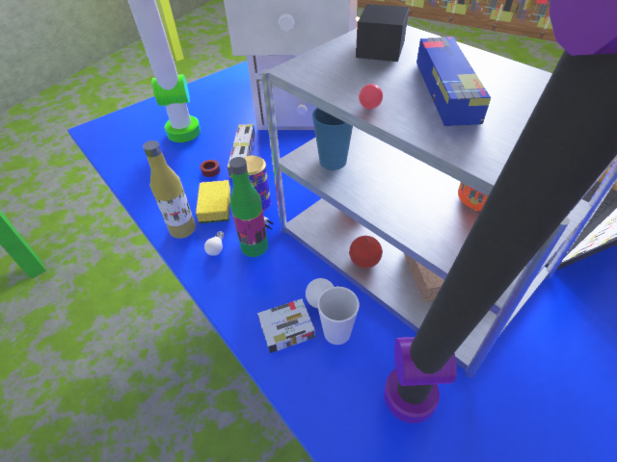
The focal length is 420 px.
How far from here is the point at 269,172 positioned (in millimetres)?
1075

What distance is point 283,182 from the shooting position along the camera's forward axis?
1048 mm

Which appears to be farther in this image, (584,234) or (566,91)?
(584,234)

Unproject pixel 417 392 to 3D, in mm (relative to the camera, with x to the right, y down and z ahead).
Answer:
(158, 233, 604)

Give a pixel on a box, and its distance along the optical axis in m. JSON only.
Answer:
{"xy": [452, 82], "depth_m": 0.541}

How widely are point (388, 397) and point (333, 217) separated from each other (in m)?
0.415

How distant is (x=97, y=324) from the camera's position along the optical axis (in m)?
1.703

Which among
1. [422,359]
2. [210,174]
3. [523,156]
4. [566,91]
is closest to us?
[566,91]

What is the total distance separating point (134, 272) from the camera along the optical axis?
6.155 ft

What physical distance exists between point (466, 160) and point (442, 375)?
0.921ft

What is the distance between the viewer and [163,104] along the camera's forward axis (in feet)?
3.604

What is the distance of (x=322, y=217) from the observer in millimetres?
938

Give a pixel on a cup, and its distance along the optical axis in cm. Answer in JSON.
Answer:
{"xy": [337, 309], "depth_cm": 75.1}

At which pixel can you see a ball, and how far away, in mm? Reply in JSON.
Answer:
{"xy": [370, 96], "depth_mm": 551}

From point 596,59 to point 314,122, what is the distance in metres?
0.547

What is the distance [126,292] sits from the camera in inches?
71.14

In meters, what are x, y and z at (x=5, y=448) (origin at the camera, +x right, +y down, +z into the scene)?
(-1.013, 0.726, 1.398)

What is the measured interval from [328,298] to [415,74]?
1.274 ft

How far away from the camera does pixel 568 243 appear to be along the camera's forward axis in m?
0.750

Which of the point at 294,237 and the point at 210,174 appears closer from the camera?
the point at 294,237
